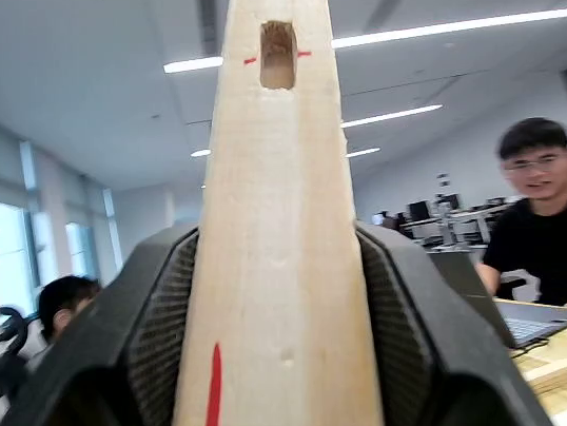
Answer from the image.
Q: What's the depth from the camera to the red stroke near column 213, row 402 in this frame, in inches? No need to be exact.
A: Approximately 2 inches
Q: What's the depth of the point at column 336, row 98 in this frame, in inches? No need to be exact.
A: Approximately 4 inches
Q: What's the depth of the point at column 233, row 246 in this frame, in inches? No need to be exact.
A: Approximately 3 inches
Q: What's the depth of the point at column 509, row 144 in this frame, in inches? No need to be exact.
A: Approximately 40 inches
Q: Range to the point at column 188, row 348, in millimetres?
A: Approximately 64 millimetres
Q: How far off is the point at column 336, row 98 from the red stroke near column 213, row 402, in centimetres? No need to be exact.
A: Approximately 8 centimetres
